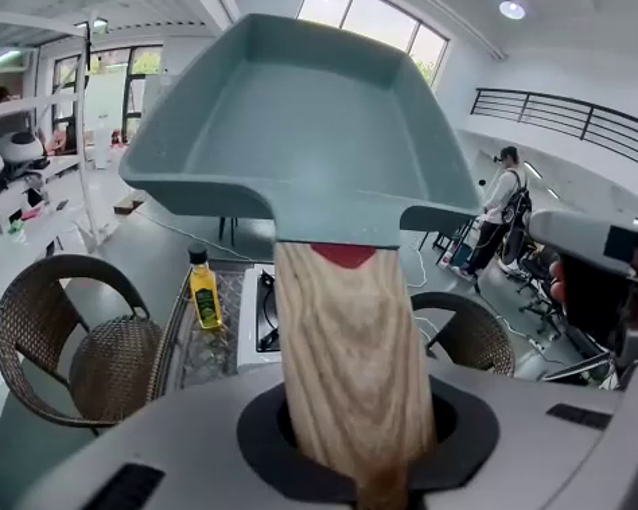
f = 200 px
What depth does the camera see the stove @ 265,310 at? 44.2 cm.
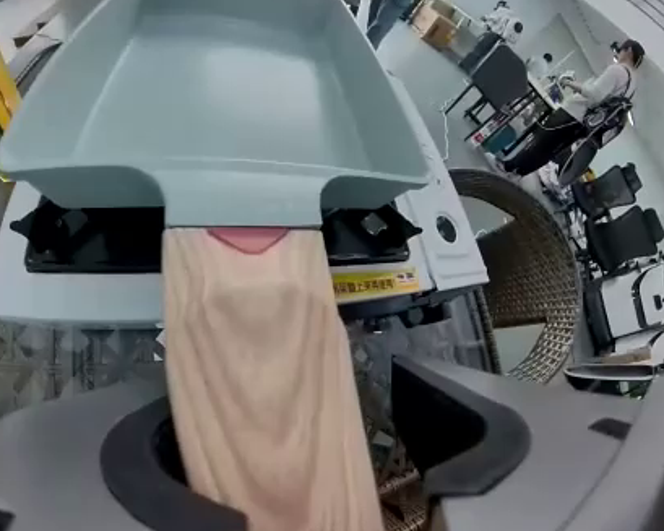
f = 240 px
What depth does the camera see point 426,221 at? 18.7 cm.
